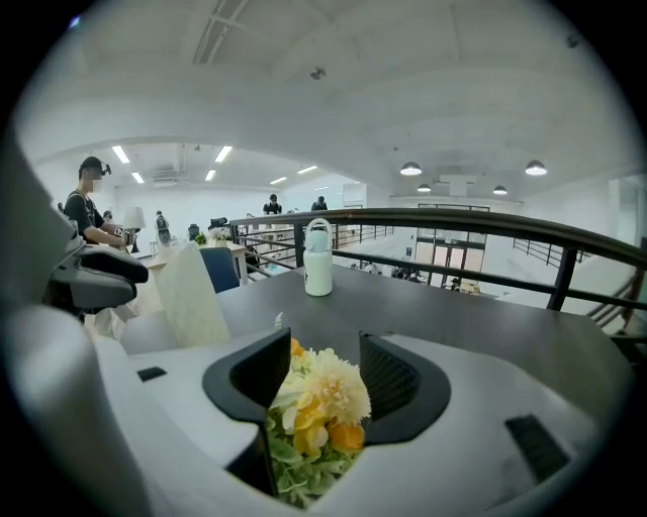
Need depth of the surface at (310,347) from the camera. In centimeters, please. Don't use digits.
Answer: twenty-five centimetres
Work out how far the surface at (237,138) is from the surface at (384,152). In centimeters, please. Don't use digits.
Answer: four hundred forty-nine centimetres
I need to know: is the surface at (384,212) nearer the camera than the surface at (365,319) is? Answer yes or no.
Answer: no
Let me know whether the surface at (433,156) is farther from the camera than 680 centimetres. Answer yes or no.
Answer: no
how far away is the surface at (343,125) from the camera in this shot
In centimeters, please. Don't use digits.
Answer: two hundred ninety-nine centimetres
